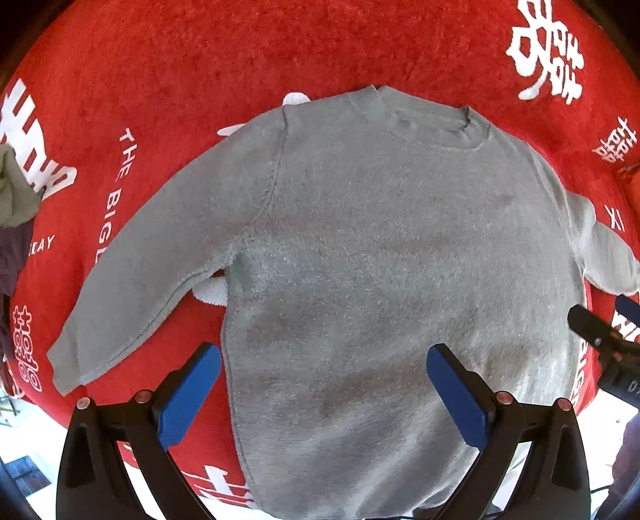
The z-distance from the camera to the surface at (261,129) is 22 centimetres.
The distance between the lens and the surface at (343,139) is 22 centimetres.
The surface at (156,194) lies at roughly 22 centimetres from the camera.
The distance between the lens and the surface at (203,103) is 22 centimetres.
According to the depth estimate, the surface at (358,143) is 22 centimetres from the camera.
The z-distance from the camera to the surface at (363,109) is 23 centimetres.
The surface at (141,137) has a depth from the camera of 24 centimetres.
